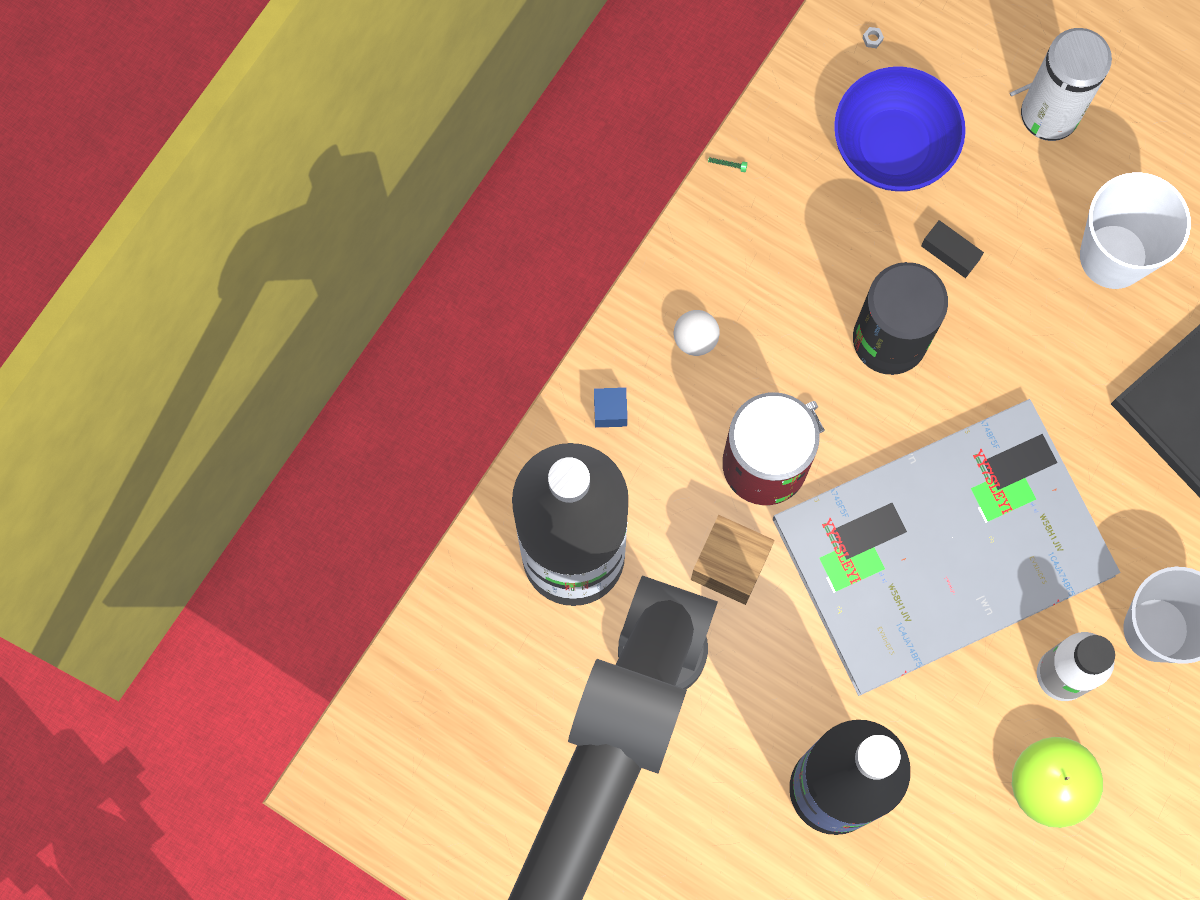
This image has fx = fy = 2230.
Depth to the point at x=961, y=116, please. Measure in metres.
1.95
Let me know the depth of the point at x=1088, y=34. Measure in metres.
1.87
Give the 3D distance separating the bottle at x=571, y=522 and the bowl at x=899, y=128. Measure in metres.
0.57
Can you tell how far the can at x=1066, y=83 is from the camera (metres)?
1.86
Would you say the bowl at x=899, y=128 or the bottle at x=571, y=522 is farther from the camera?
bowl
